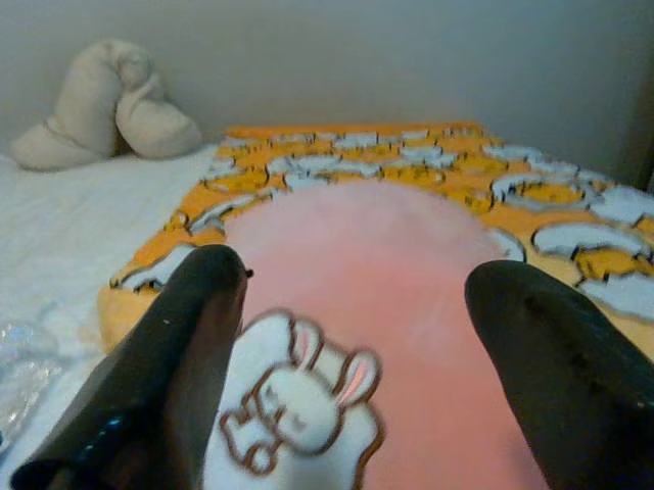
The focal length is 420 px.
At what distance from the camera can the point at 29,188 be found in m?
0.95

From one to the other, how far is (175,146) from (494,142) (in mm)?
846

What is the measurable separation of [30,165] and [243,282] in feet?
4.11

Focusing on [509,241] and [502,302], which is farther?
[509,241]

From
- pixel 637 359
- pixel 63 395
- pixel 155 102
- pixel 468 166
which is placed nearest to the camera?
pixel 637 359

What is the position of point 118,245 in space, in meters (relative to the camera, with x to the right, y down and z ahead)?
(-0.326, 0.001, 0.659)

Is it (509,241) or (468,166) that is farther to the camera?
(468,166)

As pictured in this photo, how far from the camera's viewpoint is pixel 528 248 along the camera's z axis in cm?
55.2

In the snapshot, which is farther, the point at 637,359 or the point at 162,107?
the point at 162,107

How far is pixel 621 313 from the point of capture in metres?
0.42

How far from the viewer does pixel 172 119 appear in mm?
1139

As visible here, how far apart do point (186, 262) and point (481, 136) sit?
1.20 m

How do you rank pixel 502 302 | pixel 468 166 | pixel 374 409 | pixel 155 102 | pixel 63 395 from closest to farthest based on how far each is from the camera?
pixel 502 302
pixel 374 409
pixel 63 395
pixel 468 166
pixel 155 102

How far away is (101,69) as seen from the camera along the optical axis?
1086 millimetres

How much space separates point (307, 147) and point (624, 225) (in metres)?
0.74

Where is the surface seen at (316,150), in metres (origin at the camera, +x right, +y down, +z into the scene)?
(-0.026, -0.246, 1.098)

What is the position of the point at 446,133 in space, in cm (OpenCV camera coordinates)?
(35.0, -32.6, 122.4)

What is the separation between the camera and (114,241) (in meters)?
0.68

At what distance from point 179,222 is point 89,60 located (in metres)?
0.68

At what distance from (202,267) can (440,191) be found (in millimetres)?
748

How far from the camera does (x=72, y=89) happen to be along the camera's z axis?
1.09m

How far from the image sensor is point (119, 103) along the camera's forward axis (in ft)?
3.69

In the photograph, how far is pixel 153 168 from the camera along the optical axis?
1.06 metres
